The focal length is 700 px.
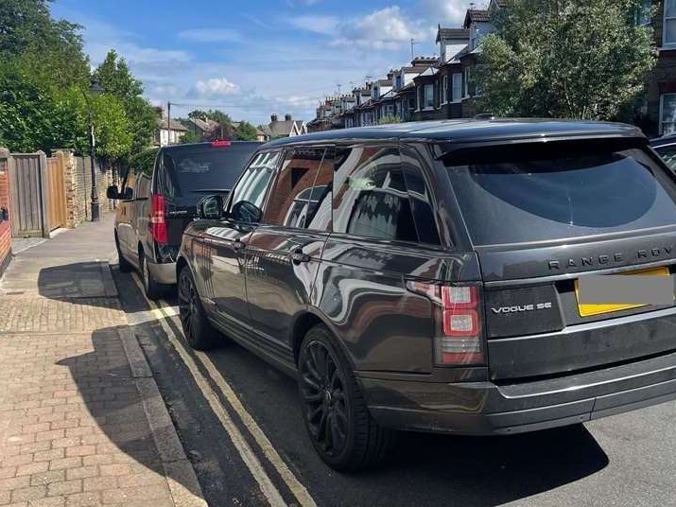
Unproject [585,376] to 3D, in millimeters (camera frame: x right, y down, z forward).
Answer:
(1172, 584, 3299)

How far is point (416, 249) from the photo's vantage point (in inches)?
133

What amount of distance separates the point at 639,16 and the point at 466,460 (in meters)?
21.7

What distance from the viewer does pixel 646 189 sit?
3759 millimetres

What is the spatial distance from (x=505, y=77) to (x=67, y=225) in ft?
44.6

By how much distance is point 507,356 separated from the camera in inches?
124

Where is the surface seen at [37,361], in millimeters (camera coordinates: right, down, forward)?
(-2705, 974, 6264)

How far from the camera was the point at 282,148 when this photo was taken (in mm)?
5249

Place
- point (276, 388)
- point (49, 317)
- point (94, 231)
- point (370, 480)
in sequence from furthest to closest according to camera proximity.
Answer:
point (94, 231), point (49, 317), point (276, 388), point (370, 480)

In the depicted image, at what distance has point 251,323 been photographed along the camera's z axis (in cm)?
519

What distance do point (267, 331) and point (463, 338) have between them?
6.78 feet

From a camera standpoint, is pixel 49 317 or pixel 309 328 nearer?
pixel 309 328

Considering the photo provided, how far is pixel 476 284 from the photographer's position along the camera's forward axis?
310 centimetres

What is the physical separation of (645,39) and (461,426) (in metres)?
19.1

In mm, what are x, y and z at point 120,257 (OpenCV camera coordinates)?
(-3727, 73, 11938)

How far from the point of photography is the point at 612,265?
332 cm

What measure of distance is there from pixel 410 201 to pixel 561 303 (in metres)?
0.88

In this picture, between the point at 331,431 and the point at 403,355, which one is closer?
the point at 403,355

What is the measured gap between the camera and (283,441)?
4.58 m

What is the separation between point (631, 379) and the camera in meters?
3.40

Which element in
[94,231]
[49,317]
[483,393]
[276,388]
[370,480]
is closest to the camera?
[483,393]

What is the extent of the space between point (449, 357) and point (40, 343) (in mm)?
5123

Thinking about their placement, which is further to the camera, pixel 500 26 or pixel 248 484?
pixel 500 26
